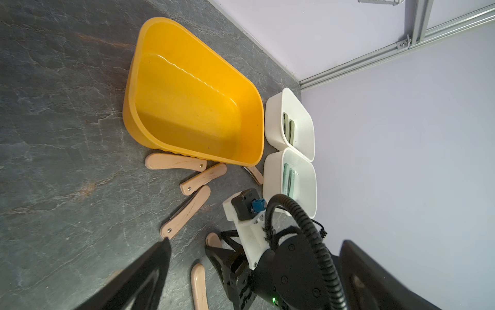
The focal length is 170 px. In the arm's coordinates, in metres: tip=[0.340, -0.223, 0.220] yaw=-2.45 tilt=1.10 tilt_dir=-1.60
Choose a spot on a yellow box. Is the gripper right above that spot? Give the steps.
Yellow box: pixel (193, 112)
Where the gripper would land: (119, 225)
Offset right in the picture: about 0.082 m
Offset up in the picture: about 0.172 m
Picture right, in the arm's axes = (cos(yaw), sin(yaw)) = (cos(-2.45), sin(-2.45)) = (-0.770, -0.638)
Picture up, in the arm's axes = (-sin(yaw), cos(yaw)) = (0.638, -0.770)
Move = offset right * picture right + offset up * picture up = 0.082 * (-0.770, -0.638) + 0.172 * (0.638, -0.770) = (0.047, -0.185) m
Goal = tip + move = (0.340, -0.223) + (0.047, -0.185) = (0.387, -0.408) m
Length of the move = sqrt(0.047^2 + (-0.185)^2) = 0.191 m
Lined up (within 0.02 m)? 0.191 >= 0.02, so no
